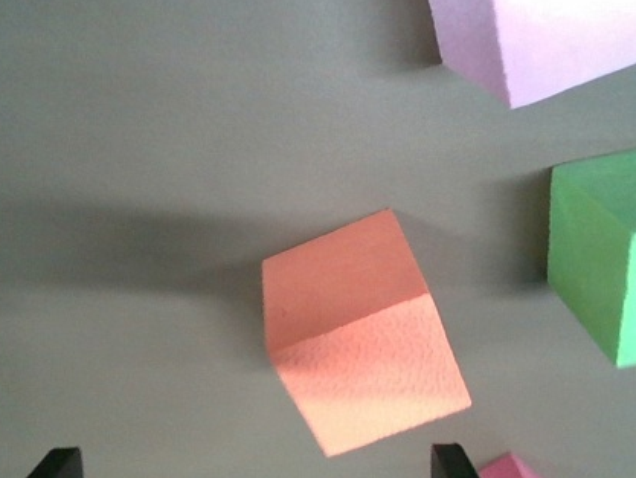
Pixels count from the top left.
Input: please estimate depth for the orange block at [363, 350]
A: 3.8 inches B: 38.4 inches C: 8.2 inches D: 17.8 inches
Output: C
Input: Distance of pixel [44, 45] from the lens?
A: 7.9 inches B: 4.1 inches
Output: A
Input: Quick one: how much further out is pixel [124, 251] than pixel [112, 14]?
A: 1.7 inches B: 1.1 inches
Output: A
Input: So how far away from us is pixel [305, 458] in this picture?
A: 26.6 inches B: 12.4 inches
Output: B
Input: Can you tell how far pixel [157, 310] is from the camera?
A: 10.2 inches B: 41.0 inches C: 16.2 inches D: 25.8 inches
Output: A
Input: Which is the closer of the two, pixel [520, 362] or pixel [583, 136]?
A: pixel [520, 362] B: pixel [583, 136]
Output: B
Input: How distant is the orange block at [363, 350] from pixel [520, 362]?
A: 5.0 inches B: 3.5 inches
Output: A
